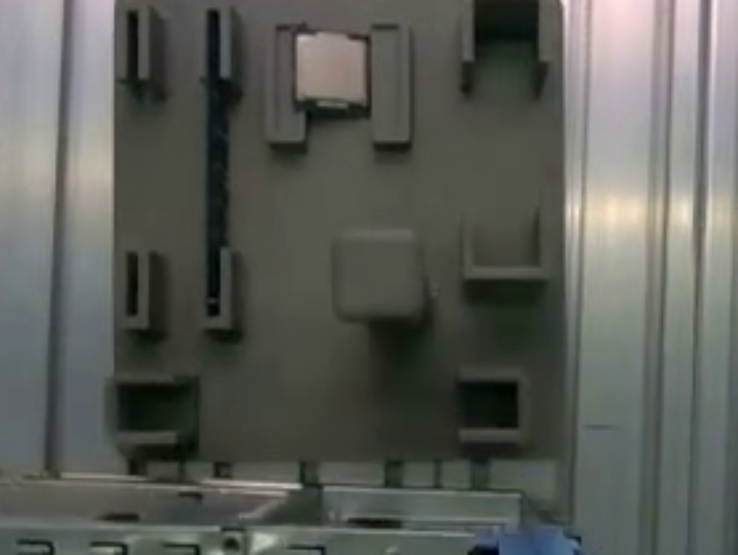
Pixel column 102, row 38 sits 0.53 metres from the camera.
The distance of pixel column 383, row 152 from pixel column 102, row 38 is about 0.15 metres.
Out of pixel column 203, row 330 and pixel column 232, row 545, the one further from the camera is pixel column 203, row 330.
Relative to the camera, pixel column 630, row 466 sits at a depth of 0.48 metres.
